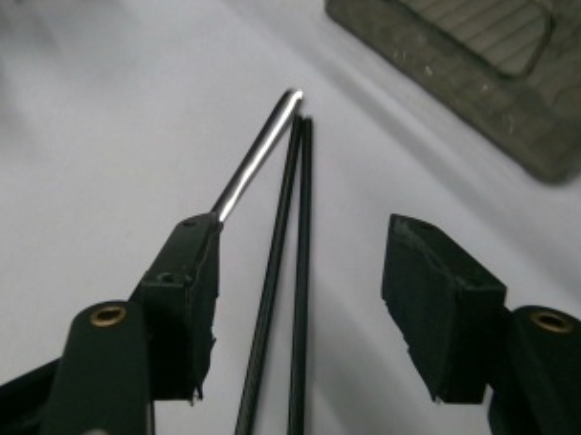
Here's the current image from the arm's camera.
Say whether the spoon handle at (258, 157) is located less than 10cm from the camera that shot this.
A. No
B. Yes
A
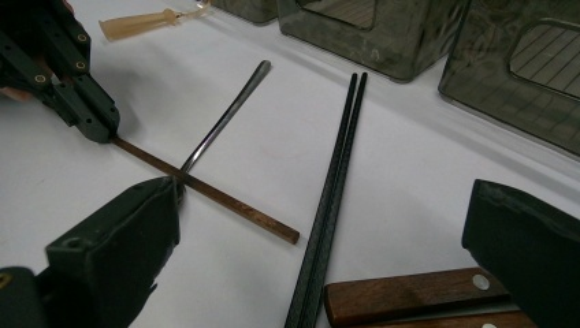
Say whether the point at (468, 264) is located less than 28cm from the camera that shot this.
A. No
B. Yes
B
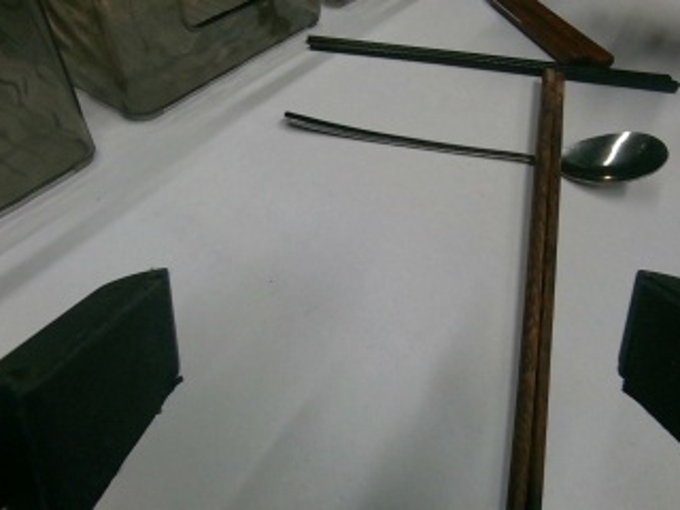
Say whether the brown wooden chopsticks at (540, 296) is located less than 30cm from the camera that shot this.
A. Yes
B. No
A
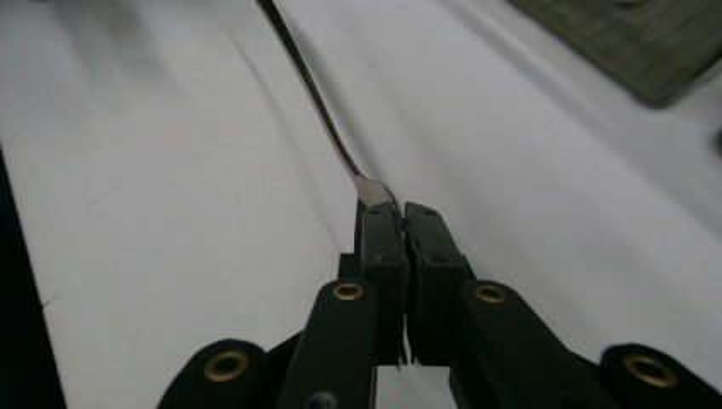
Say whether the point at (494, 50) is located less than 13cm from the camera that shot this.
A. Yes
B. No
B
